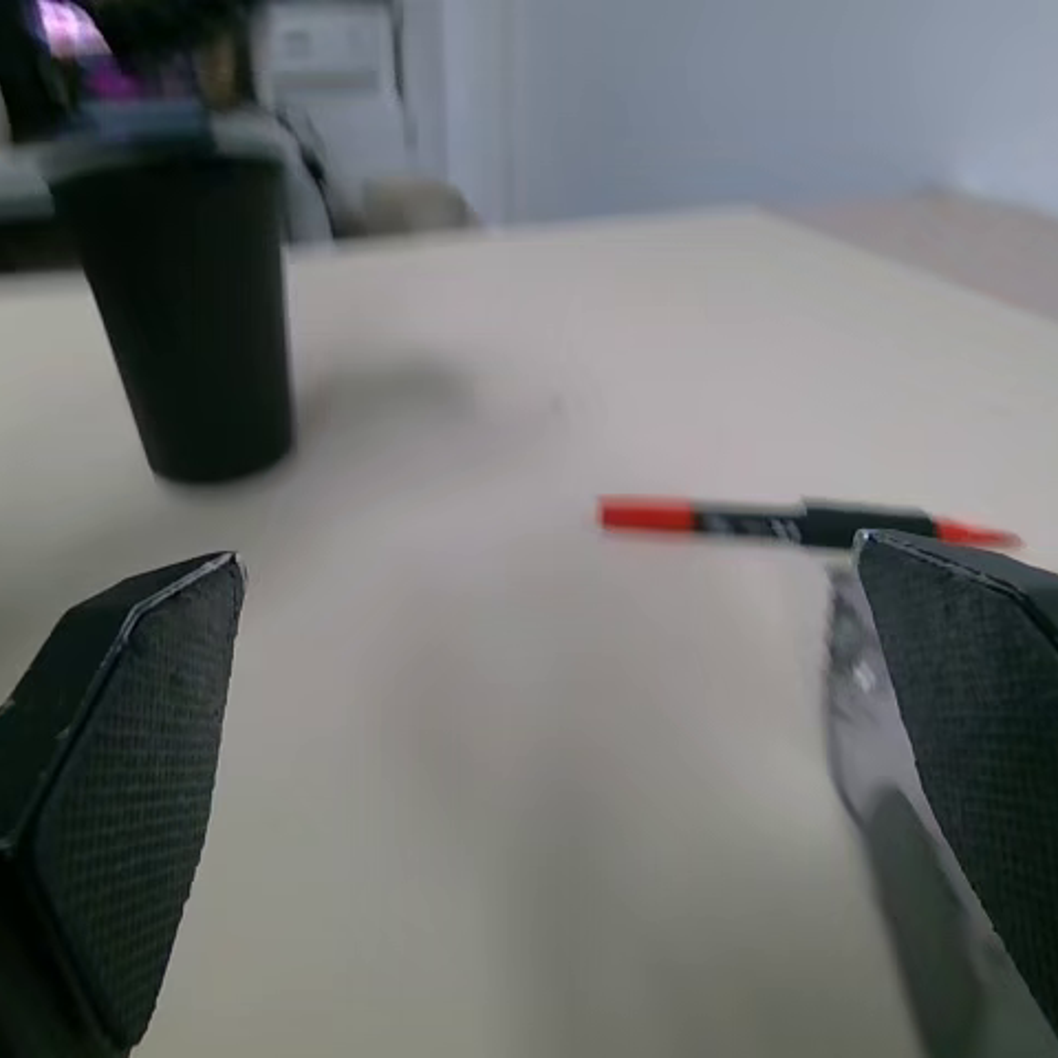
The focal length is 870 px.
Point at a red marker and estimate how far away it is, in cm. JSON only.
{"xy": [818, 523], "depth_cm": 30.5}
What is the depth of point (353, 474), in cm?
35.2
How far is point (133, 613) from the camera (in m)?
0.074
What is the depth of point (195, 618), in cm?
8.5
